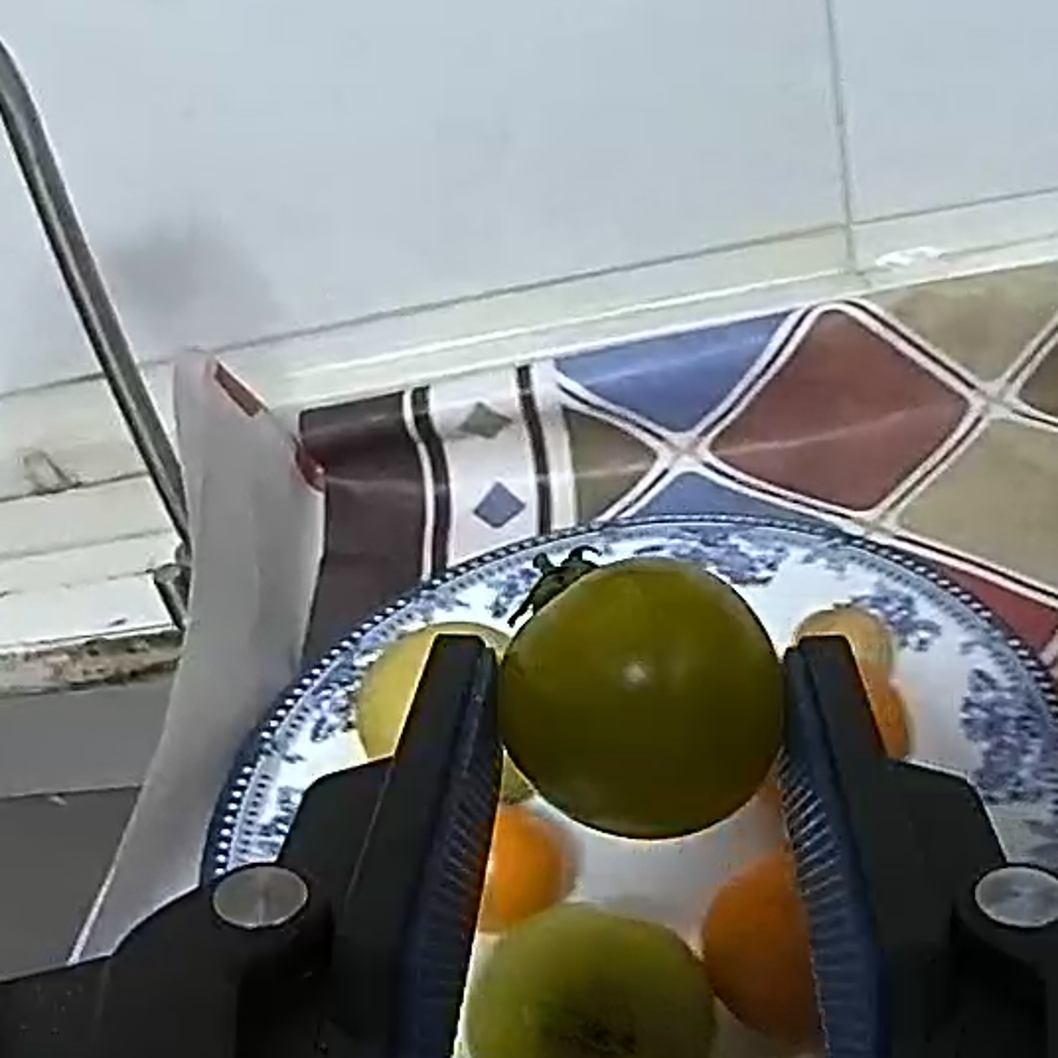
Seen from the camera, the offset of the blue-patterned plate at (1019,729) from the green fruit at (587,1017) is 10.3 centimetres right, 3.1 centimetres up and 7.8 centimetres forward.
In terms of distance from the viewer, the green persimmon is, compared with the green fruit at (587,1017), closer.
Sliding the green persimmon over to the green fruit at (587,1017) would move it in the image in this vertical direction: down.
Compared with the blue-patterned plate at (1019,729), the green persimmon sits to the left in the photo.
